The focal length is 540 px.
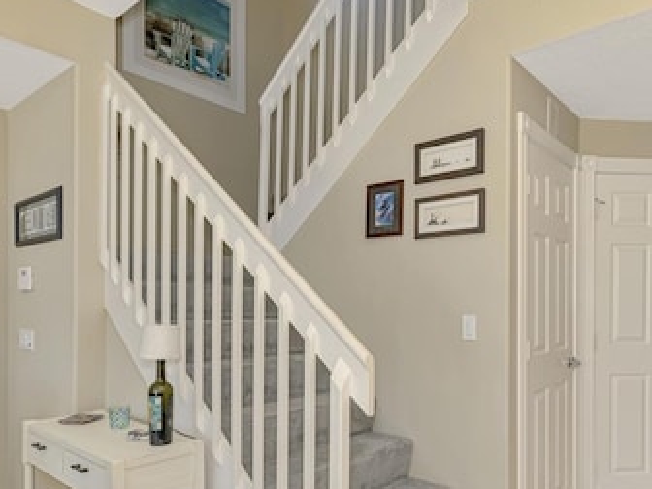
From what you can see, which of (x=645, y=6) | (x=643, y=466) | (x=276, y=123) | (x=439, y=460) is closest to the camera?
(x=645, y=6)

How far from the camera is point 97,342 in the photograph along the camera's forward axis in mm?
2680

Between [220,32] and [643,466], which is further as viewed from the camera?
[220,32]

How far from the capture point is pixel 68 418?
2389 millimetres

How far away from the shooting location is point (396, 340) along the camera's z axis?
8.84ft

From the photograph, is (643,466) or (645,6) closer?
(645,6)

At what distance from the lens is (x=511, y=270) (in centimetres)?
233

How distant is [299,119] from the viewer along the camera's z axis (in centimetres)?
376

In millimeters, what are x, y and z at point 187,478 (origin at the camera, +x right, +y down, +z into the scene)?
(-495, 849, 1904)

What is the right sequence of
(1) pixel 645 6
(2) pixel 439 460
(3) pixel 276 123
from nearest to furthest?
1. (1) pixel 645 6
2. (2) pixel 439 460
3. (3) pixel 276 123

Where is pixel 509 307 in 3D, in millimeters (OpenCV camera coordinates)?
(815, 284, 2300)

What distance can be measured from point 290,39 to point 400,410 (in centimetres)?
336

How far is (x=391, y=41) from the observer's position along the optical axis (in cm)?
301

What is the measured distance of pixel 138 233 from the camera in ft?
8.34

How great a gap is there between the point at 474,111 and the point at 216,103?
7.28 feet

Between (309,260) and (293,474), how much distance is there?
4.41ft

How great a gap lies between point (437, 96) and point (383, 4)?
1.44 m

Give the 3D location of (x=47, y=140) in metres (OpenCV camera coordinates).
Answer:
(-1.42, -0.51, 3.00)

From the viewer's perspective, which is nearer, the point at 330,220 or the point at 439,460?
the point at 439,460

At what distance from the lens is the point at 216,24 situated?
4231 mm

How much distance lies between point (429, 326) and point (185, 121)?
2.33 m

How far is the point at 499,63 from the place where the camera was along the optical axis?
8.02 feet

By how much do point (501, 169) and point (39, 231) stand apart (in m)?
2.37
